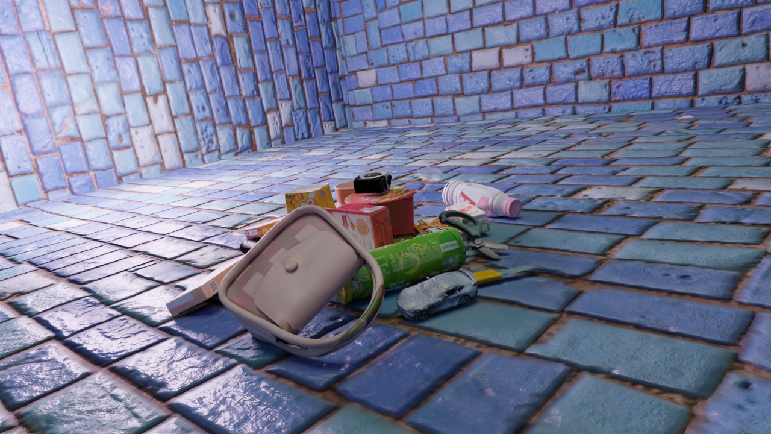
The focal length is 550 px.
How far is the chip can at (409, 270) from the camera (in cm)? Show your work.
Opposite edges: (337, 294), (466, 253)
Actual span across the line of sight ≈ 21.5 cm
Span in pixels = sqrt((466 - 337)^2 + (294 - 253)^2) = 135 px
Depth = focal length * actual span / span in pixels = 550 * 21.5 / 135 = 87.6 cm
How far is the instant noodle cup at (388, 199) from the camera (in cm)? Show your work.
Opposite edges: (344, 202), (413, 202)
Actual span across the line of sight ≈ 13.4 cm
Span in pixels = 413 - 344 = 69 px
Depth = focal length * actual span / span in pixels = 550 * 13.4 / 69 = 106.8 cm
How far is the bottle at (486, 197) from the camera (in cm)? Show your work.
Opposite edges: (443, 189), (521, 210)
Actual span across the line of sight ≈ 17.7 cm
Span in pixels = sqrt((521 - 443)^2 + (210 - 189)^2) = 81 px
Depth = focal length * actual span / span in pixels = 550 * 17.7 / 81 = 120.2 cm
